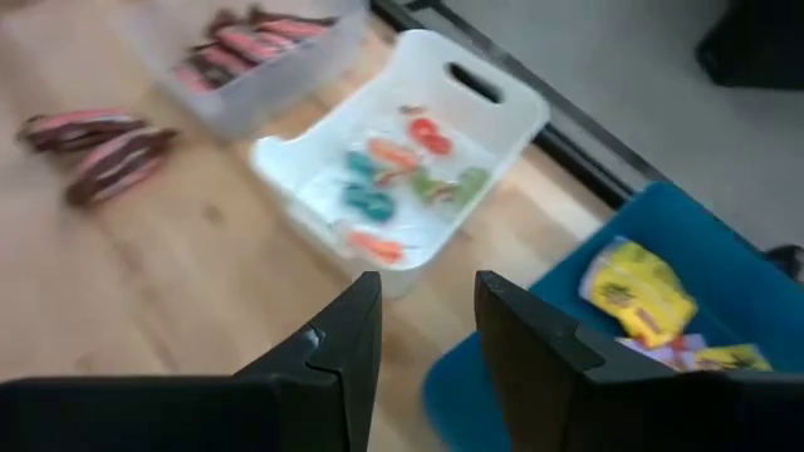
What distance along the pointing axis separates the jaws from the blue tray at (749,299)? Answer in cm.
Around 16.9 centimeters.
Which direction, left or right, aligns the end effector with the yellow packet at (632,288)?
Right.
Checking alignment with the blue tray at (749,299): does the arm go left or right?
Right.
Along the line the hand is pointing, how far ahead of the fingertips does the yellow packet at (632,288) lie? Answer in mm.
Around 189 millimeters.
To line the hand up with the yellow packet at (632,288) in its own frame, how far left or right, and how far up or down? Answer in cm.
17.3 centimeters right, 10.6 centimeters down.
